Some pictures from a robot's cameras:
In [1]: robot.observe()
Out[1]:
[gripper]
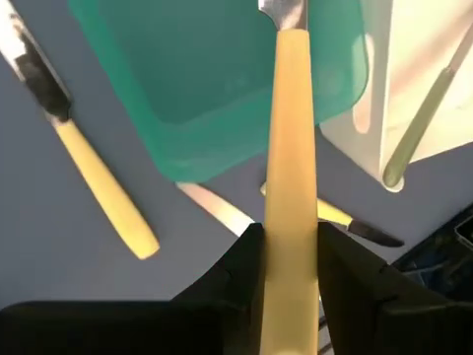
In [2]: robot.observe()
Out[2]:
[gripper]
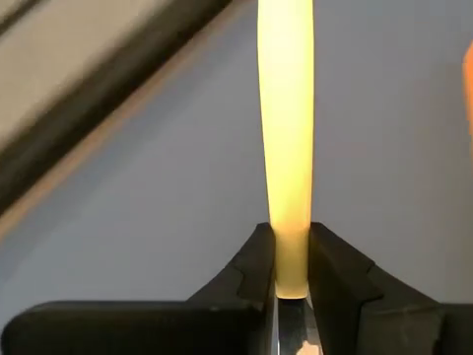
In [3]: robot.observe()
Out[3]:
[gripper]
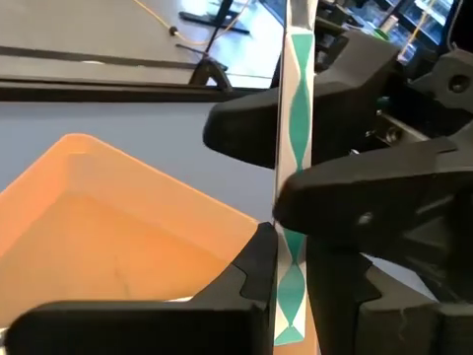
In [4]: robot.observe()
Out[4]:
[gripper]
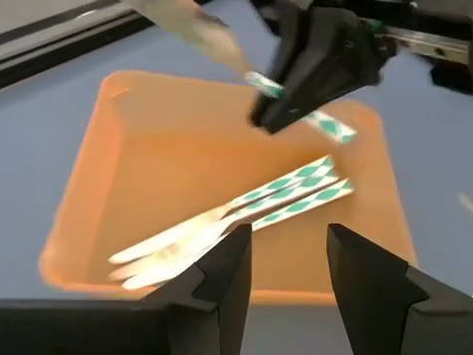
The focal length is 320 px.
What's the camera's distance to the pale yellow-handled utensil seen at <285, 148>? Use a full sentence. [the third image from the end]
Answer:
From where the picture was taken, the pale yellow-handled utensil seen at <285, 148> is about 102 millimetres away.
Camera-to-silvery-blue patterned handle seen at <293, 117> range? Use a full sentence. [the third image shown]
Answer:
Relative to the camera, the silvery-blue patterned handle seen at <293, 117> sits at a depth of 83 millimetres.
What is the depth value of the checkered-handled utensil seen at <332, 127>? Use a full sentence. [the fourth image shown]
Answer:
The distance from the camera to the checkered-handled utensil seen at <332, 127> comes out to 204 millimetres.
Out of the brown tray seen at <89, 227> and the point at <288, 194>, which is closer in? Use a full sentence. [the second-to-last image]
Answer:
Measured from the camera, the closer of the brown tray seen at <89, 227> and the point at <288, 194> is the point at <288, 194>.
